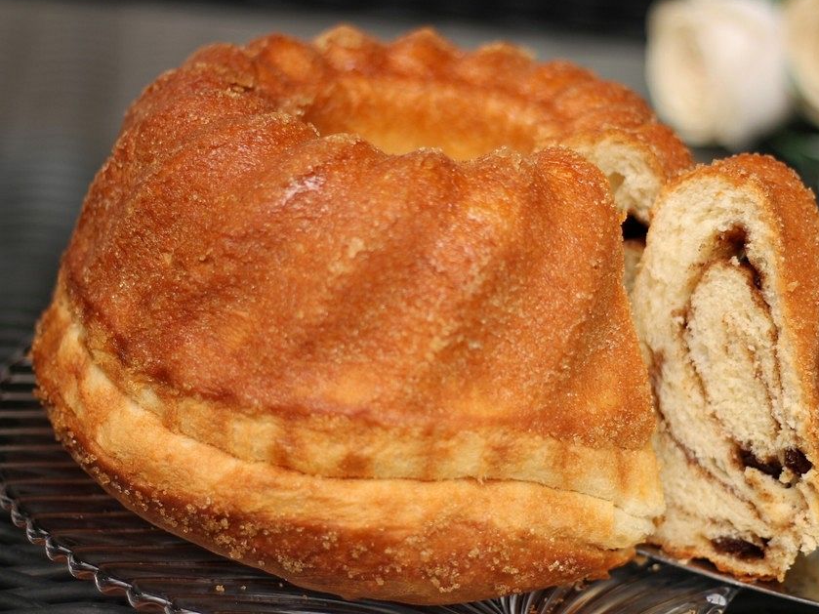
[request] Depth reading at the cut slice of cake? I need it in cm.
[reply] 42.5 cm
